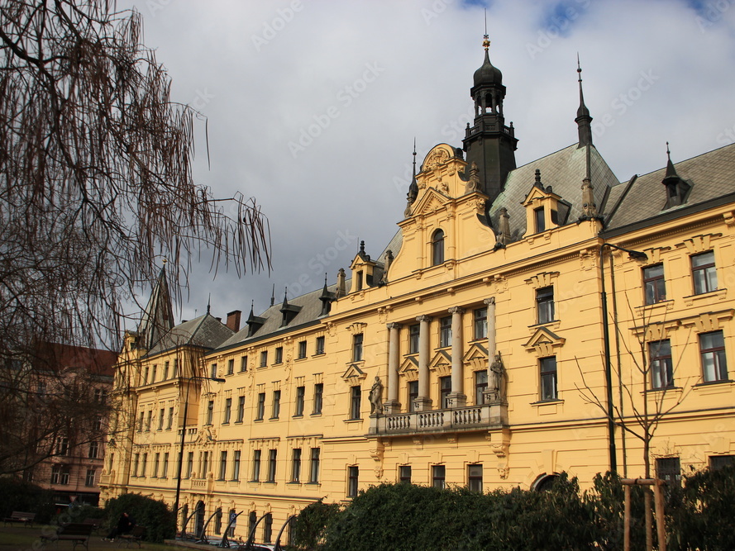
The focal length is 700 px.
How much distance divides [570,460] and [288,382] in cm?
2169

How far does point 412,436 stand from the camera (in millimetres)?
31929

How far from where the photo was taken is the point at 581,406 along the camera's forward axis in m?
26.0

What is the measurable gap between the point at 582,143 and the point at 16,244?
32.0 m

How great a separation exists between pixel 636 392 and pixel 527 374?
478cm

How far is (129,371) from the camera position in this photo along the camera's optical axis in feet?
22.6

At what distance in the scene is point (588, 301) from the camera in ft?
87.4

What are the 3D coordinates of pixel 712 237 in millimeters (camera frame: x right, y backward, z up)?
(11980, -23883, 1321)

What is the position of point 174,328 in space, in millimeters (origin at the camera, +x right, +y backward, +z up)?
(-1677, -6072, -459)

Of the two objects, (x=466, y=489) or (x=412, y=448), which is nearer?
(x=466, y=489)

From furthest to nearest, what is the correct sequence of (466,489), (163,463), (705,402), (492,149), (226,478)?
(163,463), (226,478), (492,149), (705,402), (466,489)

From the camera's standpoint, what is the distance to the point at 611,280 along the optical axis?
25422 millimetres

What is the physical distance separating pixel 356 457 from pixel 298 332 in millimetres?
10598

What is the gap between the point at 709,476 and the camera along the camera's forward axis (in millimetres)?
12004

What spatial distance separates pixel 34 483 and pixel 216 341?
17.7 metres

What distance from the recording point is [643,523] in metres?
12.7

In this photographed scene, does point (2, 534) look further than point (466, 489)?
Yes

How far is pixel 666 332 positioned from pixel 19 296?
2214 cm

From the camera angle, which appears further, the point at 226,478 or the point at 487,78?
the point at 226,478

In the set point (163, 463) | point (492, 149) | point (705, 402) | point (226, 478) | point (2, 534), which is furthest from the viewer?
point (163, 463)

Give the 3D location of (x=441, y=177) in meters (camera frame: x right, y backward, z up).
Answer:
(3.81, -35.51, 5.04)

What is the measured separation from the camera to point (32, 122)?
5014mm

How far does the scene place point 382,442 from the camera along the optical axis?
33.5 metres
